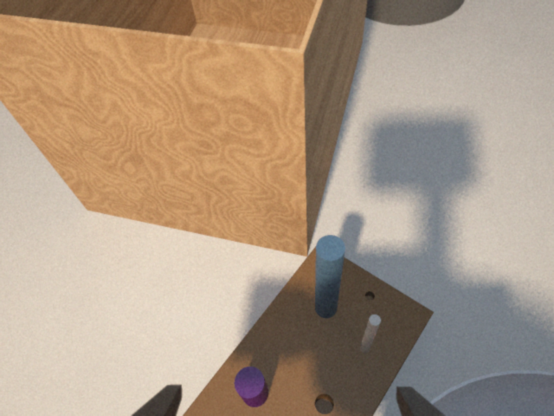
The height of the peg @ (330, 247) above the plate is 2.6 inches.
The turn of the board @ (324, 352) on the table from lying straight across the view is 53°.
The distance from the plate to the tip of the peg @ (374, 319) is 1.6 inches.
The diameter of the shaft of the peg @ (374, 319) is 0.2 inches.
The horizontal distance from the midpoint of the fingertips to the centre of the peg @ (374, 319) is 1.9 inches.
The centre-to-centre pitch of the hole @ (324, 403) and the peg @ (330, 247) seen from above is 1.8 inches.
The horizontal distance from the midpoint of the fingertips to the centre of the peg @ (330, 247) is 2.3 inches.
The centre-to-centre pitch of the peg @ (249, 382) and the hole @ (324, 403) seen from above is 1.3 inches.
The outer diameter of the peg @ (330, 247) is 0.4 inches.
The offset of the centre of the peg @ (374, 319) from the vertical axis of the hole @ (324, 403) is 1.3 inches.
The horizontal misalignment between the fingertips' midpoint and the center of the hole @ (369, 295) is 2.9 inches.
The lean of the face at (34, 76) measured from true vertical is 0°.
